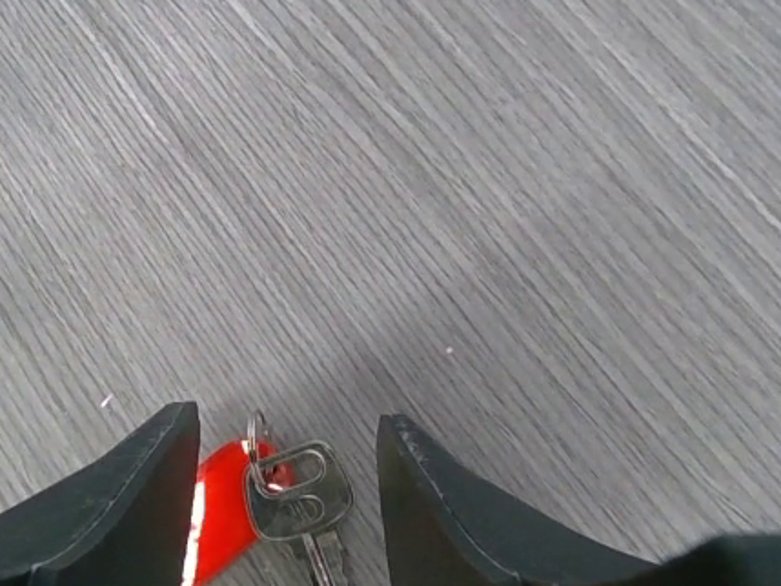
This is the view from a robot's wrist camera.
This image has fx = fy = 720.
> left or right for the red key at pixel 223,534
left
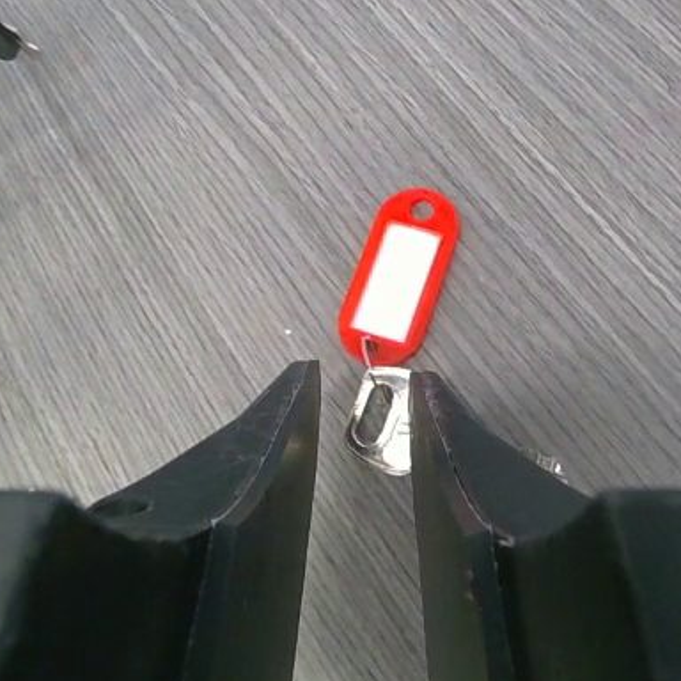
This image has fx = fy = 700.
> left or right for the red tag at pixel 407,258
right
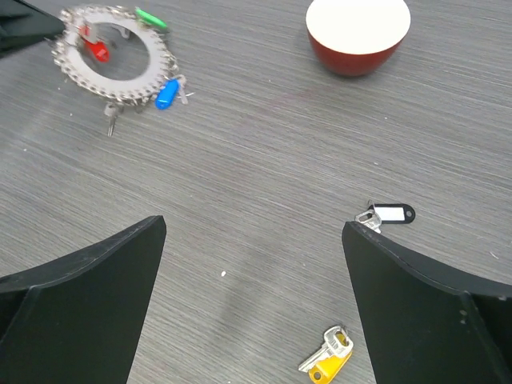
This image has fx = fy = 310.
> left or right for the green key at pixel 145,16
left
